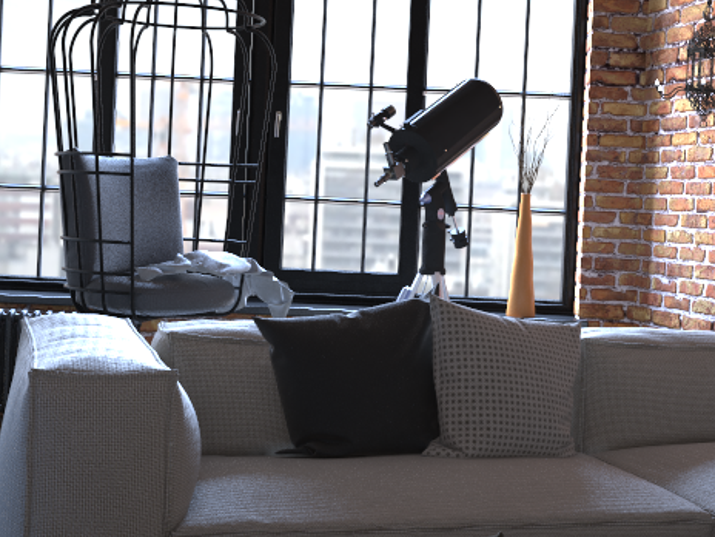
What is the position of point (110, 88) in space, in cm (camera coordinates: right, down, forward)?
(-110, -80, 618)

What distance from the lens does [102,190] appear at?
448 centimetres

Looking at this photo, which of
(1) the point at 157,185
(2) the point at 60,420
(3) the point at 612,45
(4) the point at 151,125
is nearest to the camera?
(2) the point at 60,420

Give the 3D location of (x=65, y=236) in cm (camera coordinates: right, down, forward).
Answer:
(-92, -10, 441)

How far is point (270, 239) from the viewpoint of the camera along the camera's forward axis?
616cm

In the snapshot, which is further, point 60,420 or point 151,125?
point 151,125

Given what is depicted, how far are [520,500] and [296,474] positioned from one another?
1.55ft

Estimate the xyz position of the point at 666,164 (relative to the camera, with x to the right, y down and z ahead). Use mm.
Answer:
(1275, -429, 5550)

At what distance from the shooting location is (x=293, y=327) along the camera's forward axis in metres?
3.16

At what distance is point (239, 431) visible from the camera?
3238mm

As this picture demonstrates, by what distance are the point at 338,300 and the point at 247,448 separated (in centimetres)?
287

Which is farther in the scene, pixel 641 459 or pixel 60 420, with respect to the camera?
pixel 641 459

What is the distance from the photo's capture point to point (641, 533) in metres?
2.75

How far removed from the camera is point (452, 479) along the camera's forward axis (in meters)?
2.88

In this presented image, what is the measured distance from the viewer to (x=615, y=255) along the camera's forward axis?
5805mm

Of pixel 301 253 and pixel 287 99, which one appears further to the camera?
pixel 301 253

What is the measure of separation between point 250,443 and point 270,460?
7.5 inches

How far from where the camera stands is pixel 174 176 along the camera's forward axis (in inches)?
189

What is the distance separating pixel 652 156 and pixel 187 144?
3855 cm

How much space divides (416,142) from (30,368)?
2.42 m

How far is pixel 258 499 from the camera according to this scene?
2712 millimetres

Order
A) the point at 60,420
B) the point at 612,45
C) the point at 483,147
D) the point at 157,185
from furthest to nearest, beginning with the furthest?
the point at 483,147 > the point at 612,45 > the point at 157,185 > the point at 60,420

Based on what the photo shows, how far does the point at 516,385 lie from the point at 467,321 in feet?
0.61
